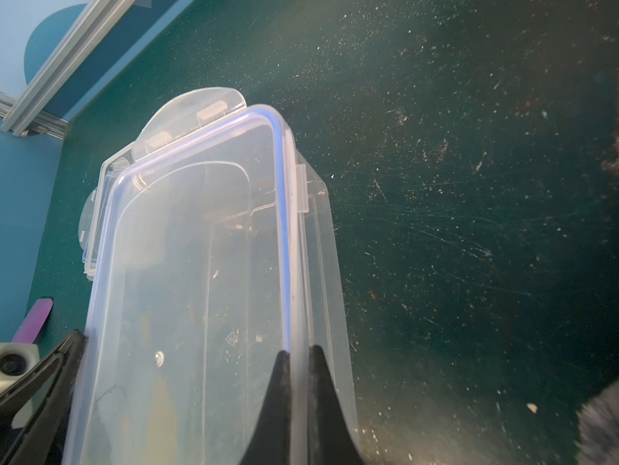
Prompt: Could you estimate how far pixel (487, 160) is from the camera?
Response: 15.6 cm

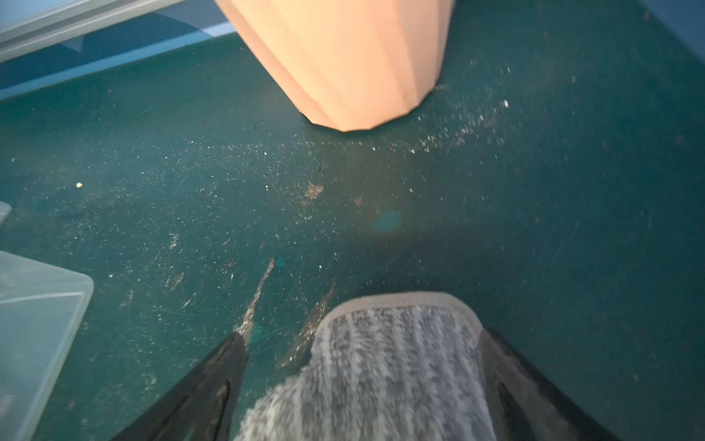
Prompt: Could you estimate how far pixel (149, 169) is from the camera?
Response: 27.1 cm

